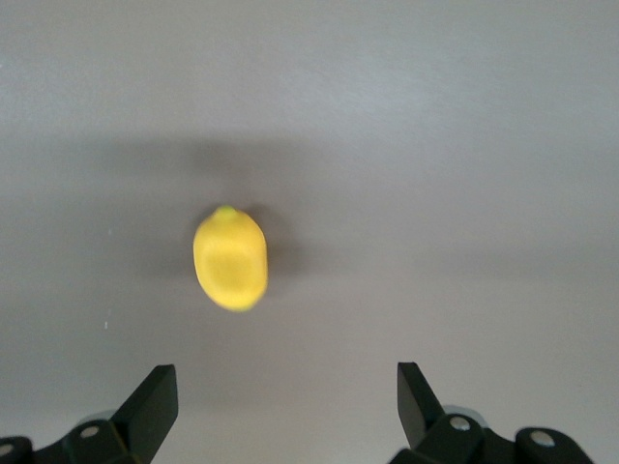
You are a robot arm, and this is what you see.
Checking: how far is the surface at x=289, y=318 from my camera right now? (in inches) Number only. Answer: 14.7
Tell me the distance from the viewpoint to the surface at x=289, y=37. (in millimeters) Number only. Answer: 301
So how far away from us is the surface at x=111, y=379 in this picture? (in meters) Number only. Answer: 0.388
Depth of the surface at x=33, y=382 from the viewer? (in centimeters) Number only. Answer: 38.7
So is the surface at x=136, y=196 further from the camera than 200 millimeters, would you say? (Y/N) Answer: Y
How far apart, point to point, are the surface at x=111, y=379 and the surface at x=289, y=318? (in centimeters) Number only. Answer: 20.0
